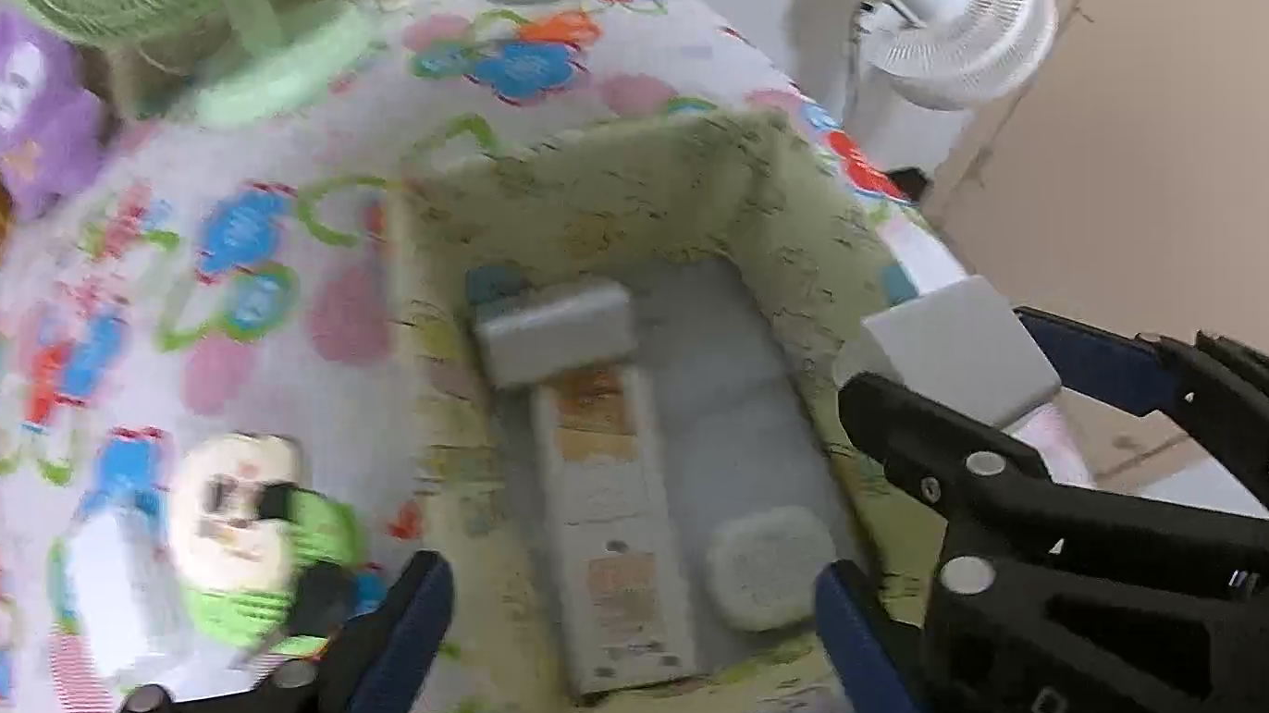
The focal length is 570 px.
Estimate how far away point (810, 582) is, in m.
0.202
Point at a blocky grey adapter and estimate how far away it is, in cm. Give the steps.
Location: (553, 333)
Opposite edges: (482, 352), (635, 313)
Size in pixels = sqrt((635 - 482)**2 + (352 - 313)**2) = 158 px
Real size ~ 5.9 cm
Distance from the camera = focal length * real size / size in pixels = 570 * 5.9 / 158 = 21.3 cm
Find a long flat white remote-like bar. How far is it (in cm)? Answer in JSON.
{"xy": [614, 548], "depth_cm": 20.0}
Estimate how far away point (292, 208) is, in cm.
29.2
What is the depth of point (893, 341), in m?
0.118
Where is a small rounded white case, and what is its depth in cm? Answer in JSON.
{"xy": [766, 567], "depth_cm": 20.3}
